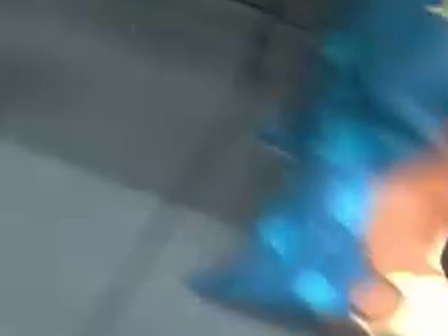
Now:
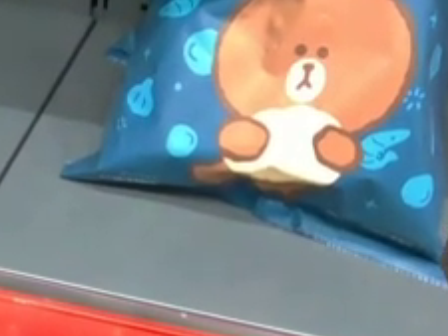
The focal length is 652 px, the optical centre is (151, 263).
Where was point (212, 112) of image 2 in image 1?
[348, 266]
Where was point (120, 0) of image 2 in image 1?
[278, 79]
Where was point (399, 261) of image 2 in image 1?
out of view
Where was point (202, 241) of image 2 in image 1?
out of view
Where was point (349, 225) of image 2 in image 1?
out of view
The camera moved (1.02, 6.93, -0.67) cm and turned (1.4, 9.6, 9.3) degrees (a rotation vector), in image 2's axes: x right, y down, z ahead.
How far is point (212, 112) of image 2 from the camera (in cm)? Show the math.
In image 1: (348, 266)
Lens distortion: small
Without the rotation = (348, 266) rotated by (-1.4, -9.6, -9.3) degrees = (233, 259)
Disparity in y = 259 - 112 = 147 px
Pixels from centre = 259 - 263 = -4 px
Depth = (focal length * move down - pixels from centre * move ahead) / disparity = (652 * 6.93 - (-4) * (-0.67)) / 147 = (4518.36 - 2.68) / 147 = 4515.68 / 147 = 30.7 cm
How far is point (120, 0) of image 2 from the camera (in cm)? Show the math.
In image 1: (278, 79)
Lens distortion: small
Without the rotation = (278, 79) rotated by (-1.4, -9.6, -9.3) degrees = (138, 90)
Disparity in y = 90 - 0 = 90 px
Pixels from centre = 90 - 263 = -173 px
Depth = (focal length * move down - pixels from centre * move ahead) / disparity = (652 * 6.93 - (-173) * (-0.67)) / 90 = (4518.36 - 115.91) / 90 = 4402.45 / 90 = 48.9 cm
